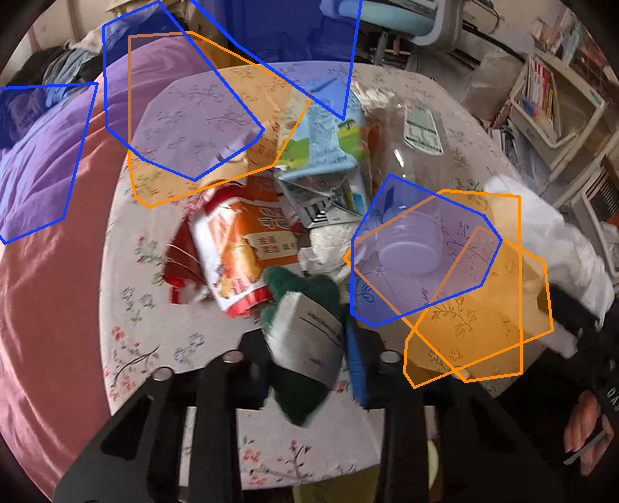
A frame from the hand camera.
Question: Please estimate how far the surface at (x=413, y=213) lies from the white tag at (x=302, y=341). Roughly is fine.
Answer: roughly 10 cm

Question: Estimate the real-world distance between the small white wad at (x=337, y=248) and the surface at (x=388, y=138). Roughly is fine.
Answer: roughly 9 cm

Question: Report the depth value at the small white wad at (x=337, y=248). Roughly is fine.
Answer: roughly 14 cm

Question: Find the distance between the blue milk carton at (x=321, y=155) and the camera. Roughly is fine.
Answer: roughly 12 cm

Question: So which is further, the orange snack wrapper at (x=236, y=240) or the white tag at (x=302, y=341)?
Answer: the orange snack wrapper

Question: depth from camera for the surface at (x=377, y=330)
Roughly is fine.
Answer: roughly 14 cm

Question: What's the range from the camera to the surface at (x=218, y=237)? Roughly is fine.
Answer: roughly 13 cm

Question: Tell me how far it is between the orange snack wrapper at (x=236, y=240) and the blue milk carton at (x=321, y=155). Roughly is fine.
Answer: roughly 6 cm

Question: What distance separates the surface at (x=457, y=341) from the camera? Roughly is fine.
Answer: roughly 13 cm

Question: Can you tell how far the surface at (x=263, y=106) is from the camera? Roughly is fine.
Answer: roughly 24 cm

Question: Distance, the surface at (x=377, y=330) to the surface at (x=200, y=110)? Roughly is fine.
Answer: roughly 29 cm

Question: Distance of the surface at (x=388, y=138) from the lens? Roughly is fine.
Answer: roughly 15 cm

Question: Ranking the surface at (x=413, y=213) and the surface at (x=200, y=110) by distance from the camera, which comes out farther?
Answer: the surface at (x=200, y=110)

